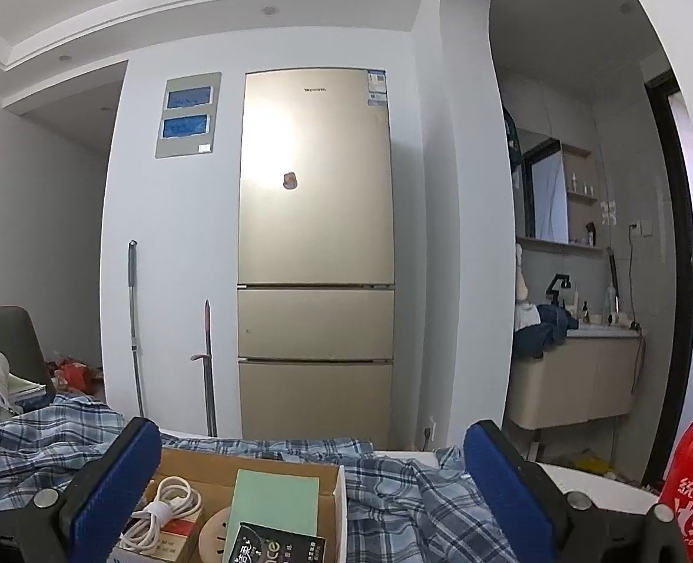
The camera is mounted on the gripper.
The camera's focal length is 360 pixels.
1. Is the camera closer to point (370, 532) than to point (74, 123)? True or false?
True.
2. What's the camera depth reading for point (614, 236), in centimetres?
170
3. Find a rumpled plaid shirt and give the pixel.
(404, 519)
